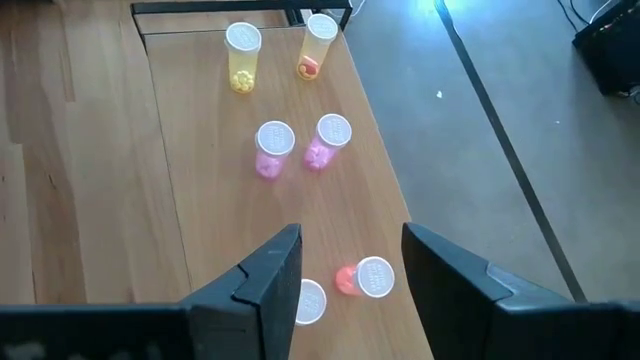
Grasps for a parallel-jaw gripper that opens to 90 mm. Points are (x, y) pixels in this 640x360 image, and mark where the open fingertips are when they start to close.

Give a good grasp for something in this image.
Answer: [[355, 246], [361, 310]]

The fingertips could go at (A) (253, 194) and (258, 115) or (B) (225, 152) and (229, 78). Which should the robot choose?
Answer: A

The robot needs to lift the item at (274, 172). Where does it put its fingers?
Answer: [[240, 146], [300, 163]]

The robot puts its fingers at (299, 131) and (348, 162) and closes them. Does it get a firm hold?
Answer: Yes

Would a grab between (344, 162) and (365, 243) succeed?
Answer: No

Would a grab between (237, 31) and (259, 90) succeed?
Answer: Yes

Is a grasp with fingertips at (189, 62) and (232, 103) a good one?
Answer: No

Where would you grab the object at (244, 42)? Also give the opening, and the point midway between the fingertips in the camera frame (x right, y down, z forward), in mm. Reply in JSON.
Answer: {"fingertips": [[211, 57], [271, 64]], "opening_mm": 48, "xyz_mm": [-70, -99, 270]}

